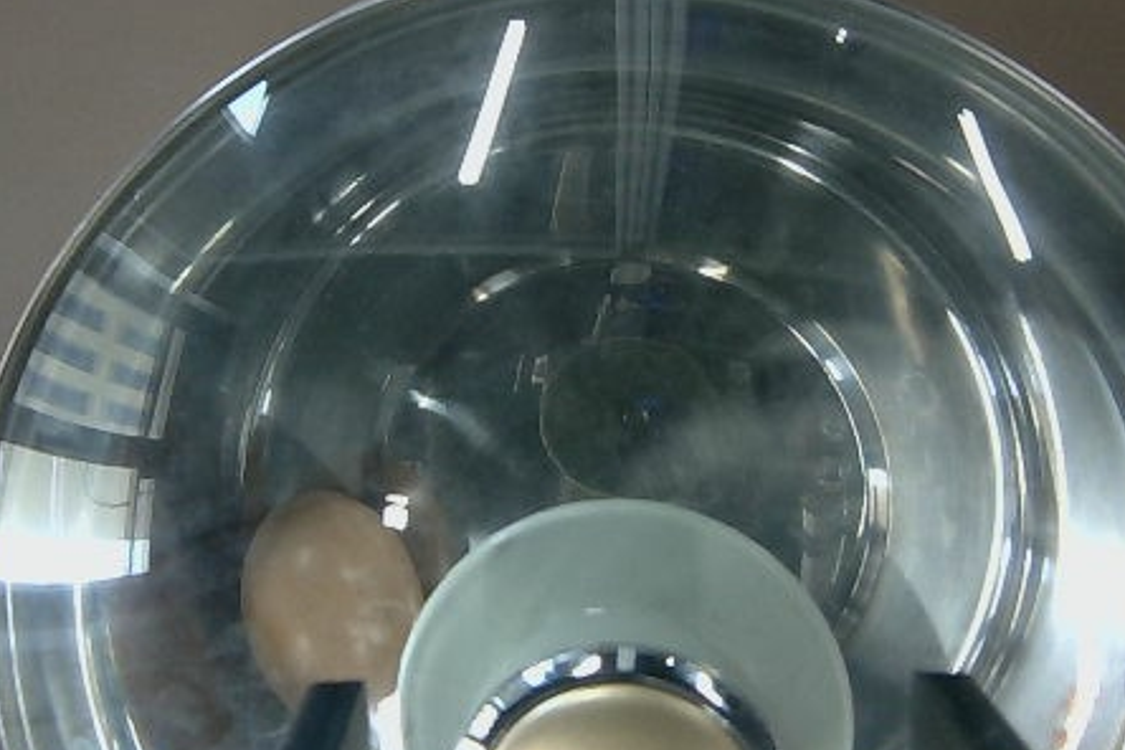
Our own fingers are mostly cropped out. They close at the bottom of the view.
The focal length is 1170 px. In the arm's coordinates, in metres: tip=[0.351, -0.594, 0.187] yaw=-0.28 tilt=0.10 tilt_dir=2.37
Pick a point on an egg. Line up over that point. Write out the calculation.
Egg: pixel (328, 578)
Spot straight below the gripper: (634, 726)
Error right in the image ≈ -0.070 m
Error up in the image ≈ -0.009 m (measured parallel to the ground, though from here the point appears above the landing spot)
Image right, in the arm's axes = (cos(yaw), sin(yaw)) = (cos(-0.28), sin(-0.28)) = (0.961, -0.276)
Image up, in the arm's axes = (-sin(yaw), cos(yaw)) = (0.276, 0.961)
Move = error right × image right + error up × image up = -0.070 × (0.961, -0.276) + (-0.009) × (0.276, 0.961) = (-0.070, 0.011) m
New position = tip + move = (0.351, -0.594) + (-0.070, 0.011) = (0.281, -0.583) m
Length of the move = √((-0.070)² + 0.011²) = 0.071 m
Lined up to begin with (within 0.02 m)? 0.071 ≥ 0.02, so no
